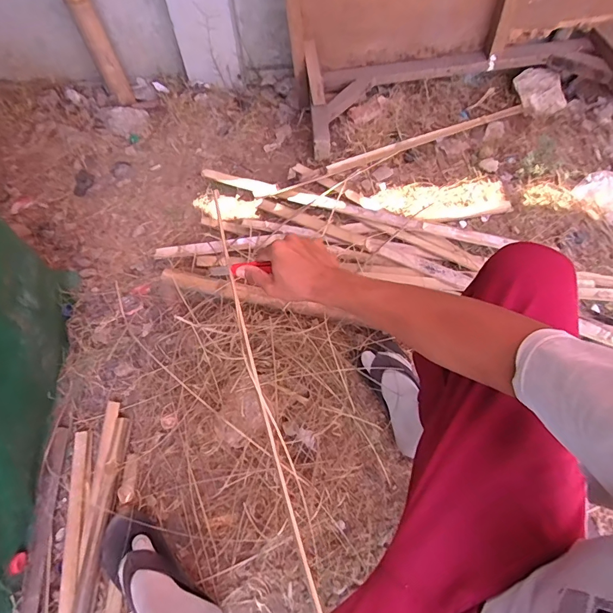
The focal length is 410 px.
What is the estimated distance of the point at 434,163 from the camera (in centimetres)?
116.8

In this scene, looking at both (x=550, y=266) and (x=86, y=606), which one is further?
(x=86, y=606)

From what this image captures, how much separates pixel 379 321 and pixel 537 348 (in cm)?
16.7

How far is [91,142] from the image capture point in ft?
4.051

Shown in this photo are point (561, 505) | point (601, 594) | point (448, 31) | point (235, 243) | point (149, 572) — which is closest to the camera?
point (601, 594)

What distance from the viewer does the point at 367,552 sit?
28.94 inches

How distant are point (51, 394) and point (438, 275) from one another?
865 millimetres

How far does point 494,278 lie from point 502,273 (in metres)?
0.015

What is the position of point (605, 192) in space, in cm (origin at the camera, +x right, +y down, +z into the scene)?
(79.4, -30.2, 107.6)

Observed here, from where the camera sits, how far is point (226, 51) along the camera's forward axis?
1.225m

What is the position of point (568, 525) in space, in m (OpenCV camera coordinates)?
(0.282, 0.236, 0.436)

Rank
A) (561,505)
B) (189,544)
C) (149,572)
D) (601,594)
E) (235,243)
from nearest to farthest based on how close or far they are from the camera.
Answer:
(601,594), (561,505), (149,572), (189,544), (235,243)

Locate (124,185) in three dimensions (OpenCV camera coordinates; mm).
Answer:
(-532, -354, 1183)

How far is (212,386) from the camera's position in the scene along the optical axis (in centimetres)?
82.8

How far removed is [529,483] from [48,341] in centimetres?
84.1

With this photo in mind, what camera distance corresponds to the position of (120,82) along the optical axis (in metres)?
1.254

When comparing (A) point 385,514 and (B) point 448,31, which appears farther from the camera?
(B) point 448,31

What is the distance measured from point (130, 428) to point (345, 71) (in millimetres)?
1140

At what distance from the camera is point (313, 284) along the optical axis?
514 mm

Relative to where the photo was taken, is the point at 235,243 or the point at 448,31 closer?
the point at 235,243

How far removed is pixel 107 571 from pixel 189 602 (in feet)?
0.602

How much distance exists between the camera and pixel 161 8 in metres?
1.147

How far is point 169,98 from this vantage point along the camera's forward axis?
1.274 m
